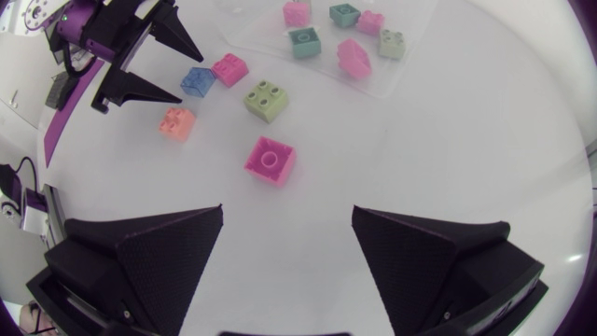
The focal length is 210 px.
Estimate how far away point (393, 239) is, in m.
0.067
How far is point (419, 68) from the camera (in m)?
0.209
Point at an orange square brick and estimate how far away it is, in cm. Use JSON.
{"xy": [177, 122], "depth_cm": 20.2}
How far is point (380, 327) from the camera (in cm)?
12.2
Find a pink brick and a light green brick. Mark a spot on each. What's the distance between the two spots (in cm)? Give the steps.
Pink brick: at (270, 162), depth: about 17.4 cm
Light green brick: at (393, 46), depth: about 20.1 cm
Gap in the image plane: about 19.0 cm
Depth gap = 20.1 - 17.4 = 2.7 cm
Straight-line distance = sqrt(gap in the image plane^2 + depth gap^2) = sqrt(19.0^2 + 2.7^2) = 19.2 cm
